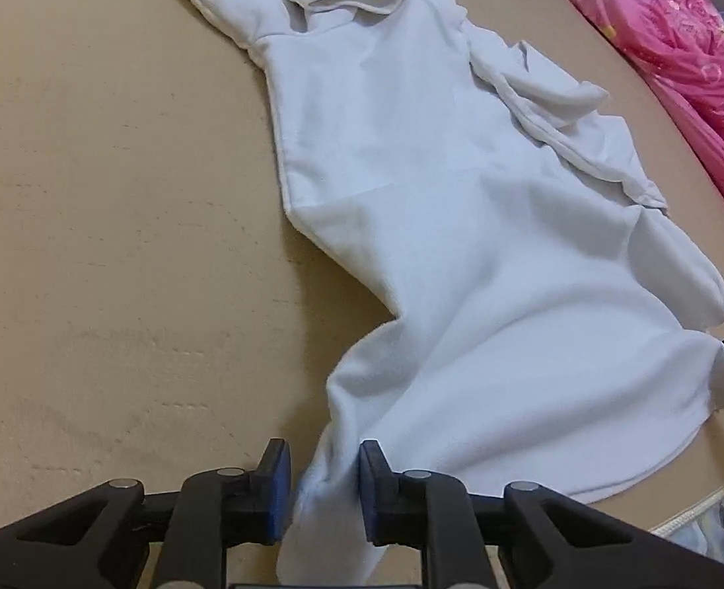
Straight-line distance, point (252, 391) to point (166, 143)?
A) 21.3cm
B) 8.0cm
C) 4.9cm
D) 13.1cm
D
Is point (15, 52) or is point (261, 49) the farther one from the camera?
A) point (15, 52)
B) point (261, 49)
B
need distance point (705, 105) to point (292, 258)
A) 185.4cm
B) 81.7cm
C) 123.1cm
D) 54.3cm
C
